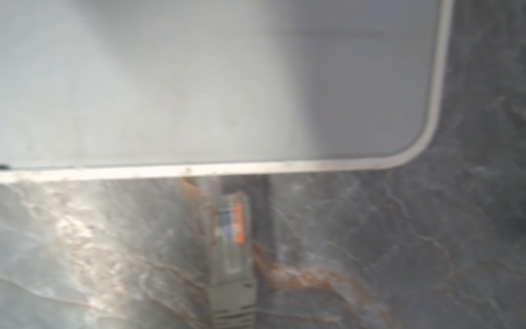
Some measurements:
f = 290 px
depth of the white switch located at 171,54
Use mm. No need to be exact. It's roughly 74 mm from the lens.
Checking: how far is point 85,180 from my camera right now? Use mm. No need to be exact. Maybe 75 mm.
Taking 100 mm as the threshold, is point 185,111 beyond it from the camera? No.
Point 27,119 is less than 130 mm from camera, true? Yes.
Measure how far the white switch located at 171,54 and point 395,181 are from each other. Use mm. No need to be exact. The distance is about 74 mm.
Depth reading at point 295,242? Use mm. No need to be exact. That's 91 mm.
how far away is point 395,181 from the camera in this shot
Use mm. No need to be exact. Point 395,181 sits about 95 mm away.
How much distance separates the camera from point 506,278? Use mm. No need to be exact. Maybe 109 mm.
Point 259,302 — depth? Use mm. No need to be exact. Close to 92 mm.
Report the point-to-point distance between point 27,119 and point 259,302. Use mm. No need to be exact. About 83 mm apart.
